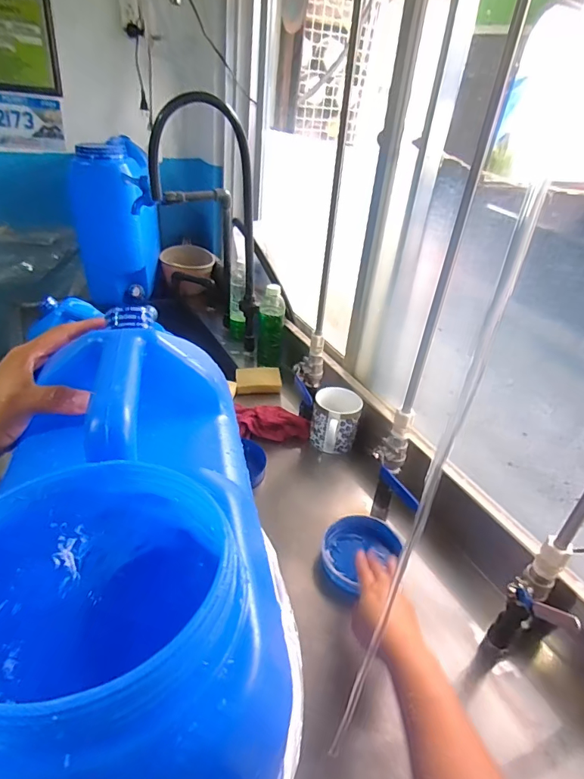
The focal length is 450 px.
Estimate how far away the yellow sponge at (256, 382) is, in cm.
103.7
